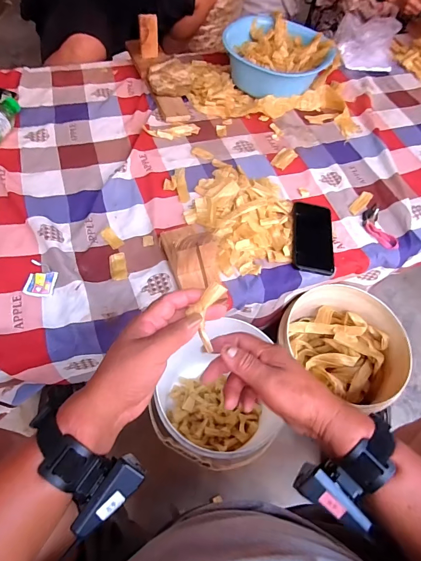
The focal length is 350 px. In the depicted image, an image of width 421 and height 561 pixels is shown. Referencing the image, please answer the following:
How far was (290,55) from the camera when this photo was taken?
0.86 m

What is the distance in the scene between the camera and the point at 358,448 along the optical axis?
319 mm

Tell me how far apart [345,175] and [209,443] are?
649mm

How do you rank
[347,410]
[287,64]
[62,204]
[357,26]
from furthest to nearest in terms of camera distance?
[357,26] > [287,64] > [62,204] > [347,410]

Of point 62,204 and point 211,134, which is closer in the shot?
point 62,204

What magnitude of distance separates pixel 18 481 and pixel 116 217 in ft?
1.56

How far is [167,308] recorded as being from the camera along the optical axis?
1.208 ft

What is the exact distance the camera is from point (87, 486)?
307 mm

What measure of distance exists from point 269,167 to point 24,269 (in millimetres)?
531

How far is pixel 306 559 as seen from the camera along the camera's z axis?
28.5 cm

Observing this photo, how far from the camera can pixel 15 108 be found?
29.33 inches

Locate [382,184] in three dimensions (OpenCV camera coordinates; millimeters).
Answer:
(374, -210, 755)

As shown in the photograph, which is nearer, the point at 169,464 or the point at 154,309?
the point at 154,309

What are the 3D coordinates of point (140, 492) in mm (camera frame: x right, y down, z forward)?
(-143, 434, 710)

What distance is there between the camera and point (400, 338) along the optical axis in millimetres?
708

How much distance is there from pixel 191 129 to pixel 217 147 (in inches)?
2.86

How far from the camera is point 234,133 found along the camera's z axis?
816 mm

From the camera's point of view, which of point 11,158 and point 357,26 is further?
point 357,26

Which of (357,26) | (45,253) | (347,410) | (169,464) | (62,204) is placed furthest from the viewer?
(357,26)

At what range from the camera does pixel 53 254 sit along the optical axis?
0.59 meters

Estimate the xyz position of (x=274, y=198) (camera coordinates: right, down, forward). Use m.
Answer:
(0.128, -0.166, 0.702)

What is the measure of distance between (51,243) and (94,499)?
0.42 metres

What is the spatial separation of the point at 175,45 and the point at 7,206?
3.409 feet
